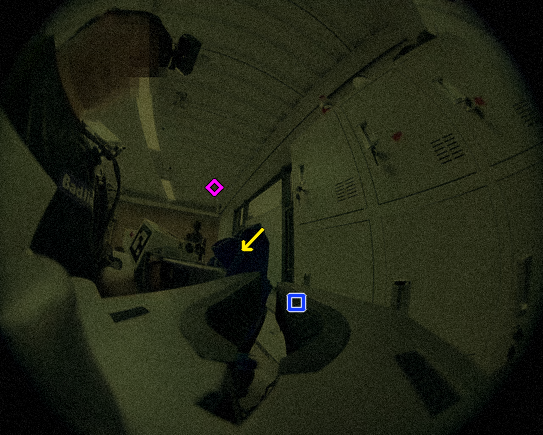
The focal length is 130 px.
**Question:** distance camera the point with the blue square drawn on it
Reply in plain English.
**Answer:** Close to 75 mm.

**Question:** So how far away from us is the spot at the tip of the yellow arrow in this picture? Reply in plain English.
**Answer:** About 127 mm.

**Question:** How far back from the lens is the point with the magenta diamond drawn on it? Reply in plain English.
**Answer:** Depth: 3104 mm.

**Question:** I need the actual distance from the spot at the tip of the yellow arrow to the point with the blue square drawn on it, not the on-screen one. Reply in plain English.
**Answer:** Around 72 mm.

